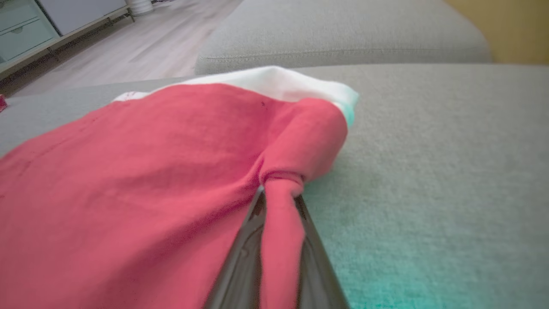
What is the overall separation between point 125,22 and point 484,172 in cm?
328.5

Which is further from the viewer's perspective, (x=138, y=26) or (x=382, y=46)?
(x=138, y=26)

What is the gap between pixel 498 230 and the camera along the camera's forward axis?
0.087 metres

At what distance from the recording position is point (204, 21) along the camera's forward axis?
185.8 cm

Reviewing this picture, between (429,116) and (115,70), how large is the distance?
175.6 centimetres

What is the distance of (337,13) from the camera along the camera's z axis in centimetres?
38.0

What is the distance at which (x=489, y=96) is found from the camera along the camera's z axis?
0.156m

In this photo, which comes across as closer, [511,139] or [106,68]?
[511,139]

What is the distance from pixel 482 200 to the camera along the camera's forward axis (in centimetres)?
9.6

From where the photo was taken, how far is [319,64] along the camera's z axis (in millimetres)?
354

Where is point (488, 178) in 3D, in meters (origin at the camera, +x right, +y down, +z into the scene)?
(0.109, 0.003, 0.104)

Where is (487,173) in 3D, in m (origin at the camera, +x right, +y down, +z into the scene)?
(0.110, 0.001, 0.106)

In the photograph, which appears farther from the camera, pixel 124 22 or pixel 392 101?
pixel 124 22

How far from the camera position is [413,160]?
0.116 meters

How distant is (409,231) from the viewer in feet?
0.296

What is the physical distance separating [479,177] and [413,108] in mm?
67

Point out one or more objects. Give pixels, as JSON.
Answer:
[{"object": "red garment", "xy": [150, 171]}]
